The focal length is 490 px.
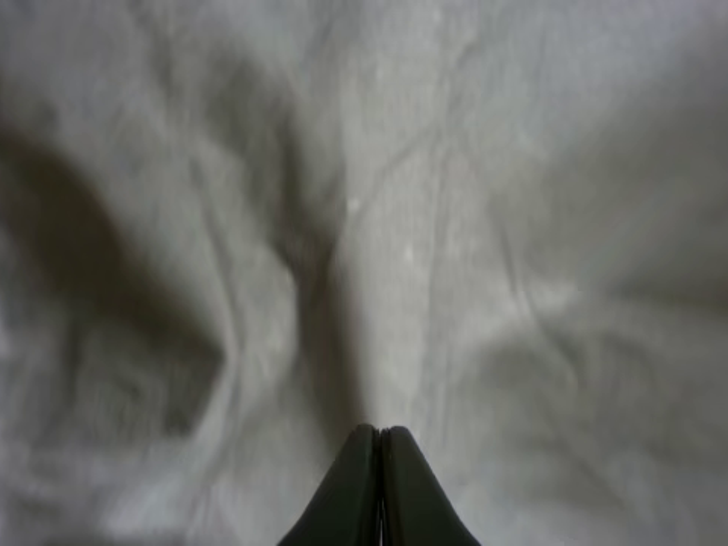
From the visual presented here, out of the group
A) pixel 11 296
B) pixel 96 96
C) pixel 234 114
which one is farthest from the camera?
pixel 11 296

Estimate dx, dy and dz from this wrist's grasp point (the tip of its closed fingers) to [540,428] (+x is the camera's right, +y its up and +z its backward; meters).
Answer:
(0.049, -0.011, -0.046)

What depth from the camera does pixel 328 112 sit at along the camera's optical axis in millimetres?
161

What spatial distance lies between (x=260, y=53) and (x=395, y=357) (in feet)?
0.380

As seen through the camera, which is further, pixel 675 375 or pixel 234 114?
pixel 234 114

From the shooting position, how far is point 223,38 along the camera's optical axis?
18.2 centimetres

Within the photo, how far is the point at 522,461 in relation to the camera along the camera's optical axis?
0.147m

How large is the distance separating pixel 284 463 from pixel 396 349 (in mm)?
76

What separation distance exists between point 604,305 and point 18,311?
0.266 m

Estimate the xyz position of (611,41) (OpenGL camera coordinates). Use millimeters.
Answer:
(57, 54, -111)

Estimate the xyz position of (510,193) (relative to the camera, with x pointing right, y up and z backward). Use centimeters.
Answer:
(4.0, 2.2, -13.4)

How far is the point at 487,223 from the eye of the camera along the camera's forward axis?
0.140 m

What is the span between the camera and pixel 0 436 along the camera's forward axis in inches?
10.06

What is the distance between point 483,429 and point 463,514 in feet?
0.114

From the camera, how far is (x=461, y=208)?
5.69 inches

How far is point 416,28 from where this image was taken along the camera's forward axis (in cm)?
14.3

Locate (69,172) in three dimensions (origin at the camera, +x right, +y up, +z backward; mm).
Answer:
(-132, 45, -222)

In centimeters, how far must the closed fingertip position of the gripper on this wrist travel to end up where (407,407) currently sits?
7.1

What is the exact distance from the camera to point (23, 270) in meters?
0.243

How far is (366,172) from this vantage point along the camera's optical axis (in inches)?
6.15

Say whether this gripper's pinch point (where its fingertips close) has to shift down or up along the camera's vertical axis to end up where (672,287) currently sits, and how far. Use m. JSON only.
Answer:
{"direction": "up", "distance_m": 0.031}

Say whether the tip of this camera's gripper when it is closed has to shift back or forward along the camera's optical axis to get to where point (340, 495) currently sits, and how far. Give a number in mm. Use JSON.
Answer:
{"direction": "back", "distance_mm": 29}

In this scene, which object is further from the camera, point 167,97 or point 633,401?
point 167,97

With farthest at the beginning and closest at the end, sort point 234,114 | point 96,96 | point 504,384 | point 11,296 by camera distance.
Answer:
point 11,296
point 96,96
point 234,114
point 504,384

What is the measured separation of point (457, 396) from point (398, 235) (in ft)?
0.179

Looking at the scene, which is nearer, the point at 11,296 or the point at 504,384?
the point at 504,384

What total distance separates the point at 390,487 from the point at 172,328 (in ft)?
0.556
